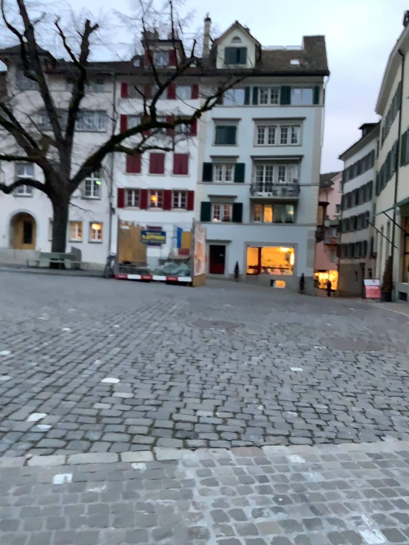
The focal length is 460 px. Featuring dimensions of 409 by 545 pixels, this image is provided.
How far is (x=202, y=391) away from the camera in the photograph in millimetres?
4129

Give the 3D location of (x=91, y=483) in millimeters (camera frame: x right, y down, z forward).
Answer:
(-591, 1143, 2402)

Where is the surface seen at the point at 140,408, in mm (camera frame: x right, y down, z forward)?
(-500, 1128, 3611)

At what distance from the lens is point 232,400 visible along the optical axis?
3.94m

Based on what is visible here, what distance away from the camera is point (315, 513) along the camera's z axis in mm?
2232

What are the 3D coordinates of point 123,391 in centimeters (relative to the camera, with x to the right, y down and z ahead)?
(-70, 110, 399)

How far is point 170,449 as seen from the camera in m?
2.89

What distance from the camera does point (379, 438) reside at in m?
3.24

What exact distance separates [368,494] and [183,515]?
3.35 ft

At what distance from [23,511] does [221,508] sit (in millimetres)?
931

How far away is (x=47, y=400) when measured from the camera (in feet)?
12.1

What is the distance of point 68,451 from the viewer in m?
2.78

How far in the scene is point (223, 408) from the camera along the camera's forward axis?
3.71m

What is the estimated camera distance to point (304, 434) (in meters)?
3.26
